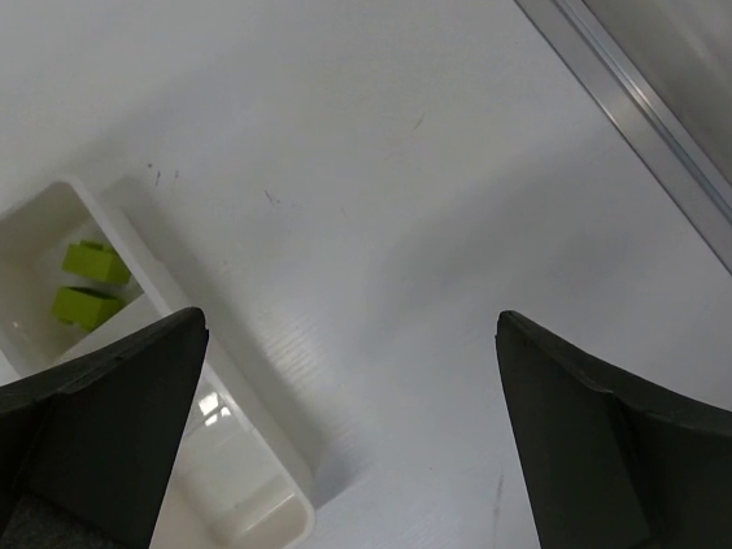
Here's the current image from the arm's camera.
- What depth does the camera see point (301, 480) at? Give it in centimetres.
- Around 32.3 centimetres.
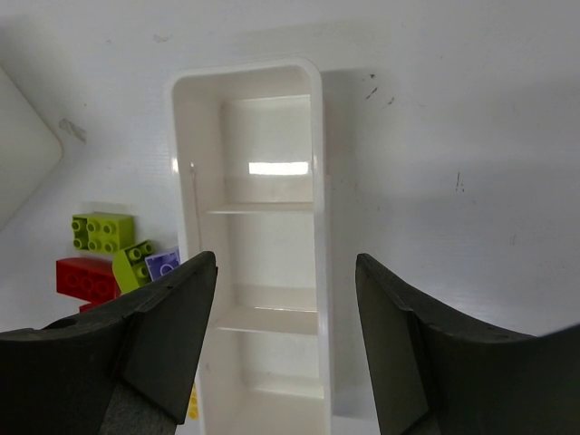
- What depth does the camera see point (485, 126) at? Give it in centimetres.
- Around 23.3 centimetres.
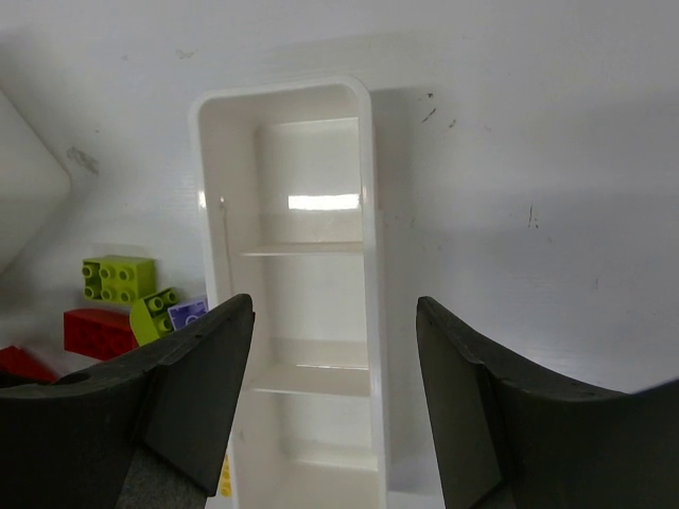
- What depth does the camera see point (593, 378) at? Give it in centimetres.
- Around 25.3 centimetres.
